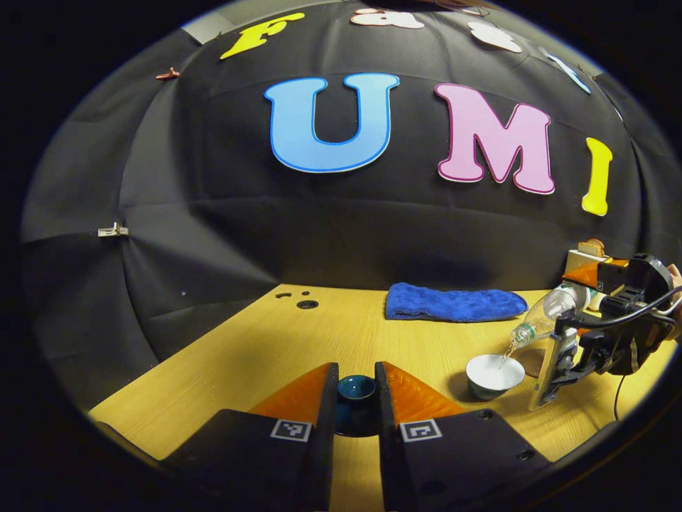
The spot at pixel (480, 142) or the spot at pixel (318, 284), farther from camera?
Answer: The spot at pixel (318, 284).
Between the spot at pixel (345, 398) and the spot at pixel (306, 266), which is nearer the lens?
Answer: The spot at pixel (345, 398).
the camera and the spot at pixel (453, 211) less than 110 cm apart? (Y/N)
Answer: Y.
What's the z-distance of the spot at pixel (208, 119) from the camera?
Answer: Around 47.8 cm.
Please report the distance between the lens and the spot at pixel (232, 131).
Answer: Around 48.9 cm.
